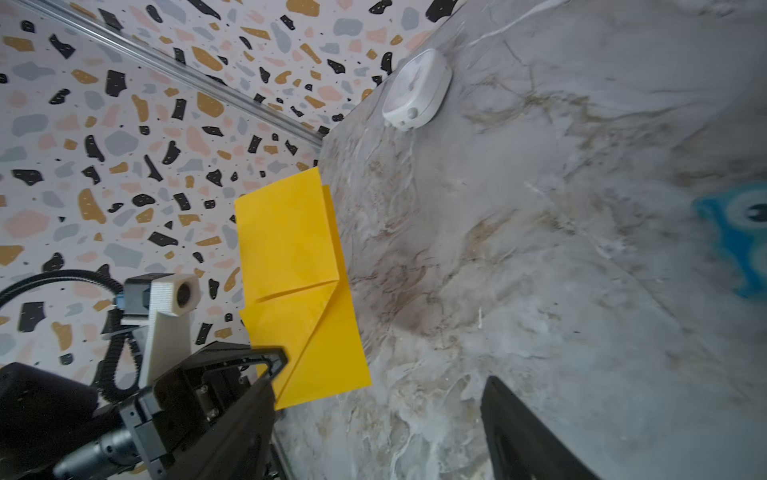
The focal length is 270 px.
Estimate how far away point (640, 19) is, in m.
0.19
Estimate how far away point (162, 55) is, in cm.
65.7
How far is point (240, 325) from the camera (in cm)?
74.2
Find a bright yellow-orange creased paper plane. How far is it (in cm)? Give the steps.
Location: (297, 314)
Endpoints: (244, 299), (347, 277)
Size in the image = √((347 - 244)² + (299 - 277)²) = 105 px
True size ≈ 9.9 cm
Depth = focal length · true size / size in the image = 270 · 9.9 / 105 = 25.5 cm
